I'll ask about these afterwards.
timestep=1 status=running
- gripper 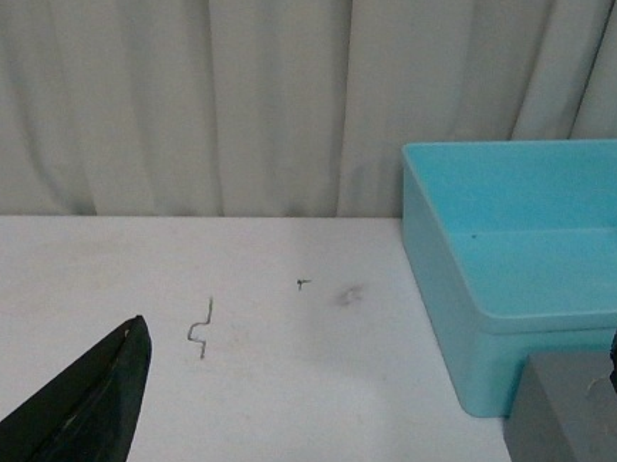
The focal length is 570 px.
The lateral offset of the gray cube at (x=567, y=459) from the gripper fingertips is 12 cm right.
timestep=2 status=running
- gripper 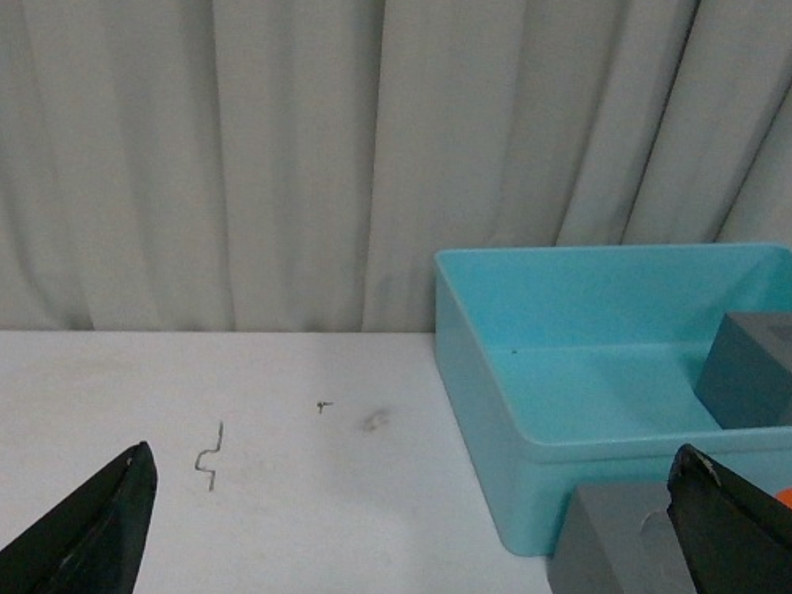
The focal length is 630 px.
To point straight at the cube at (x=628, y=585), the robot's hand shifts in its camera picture down.
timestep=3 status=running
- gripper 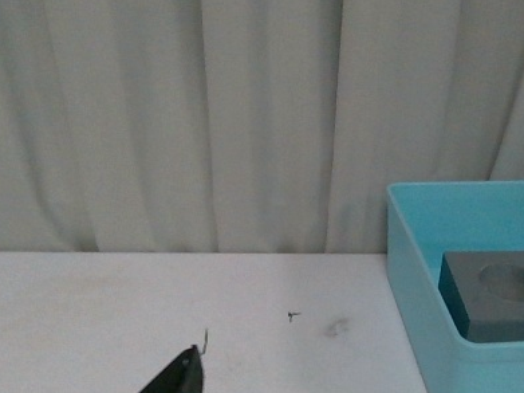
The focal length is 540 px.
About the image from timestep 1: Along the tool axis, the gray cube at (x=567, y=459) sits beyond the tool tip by 11 cm.
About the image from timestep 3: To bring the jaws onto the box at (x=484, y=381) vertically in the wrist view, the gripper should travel 18 cm down.
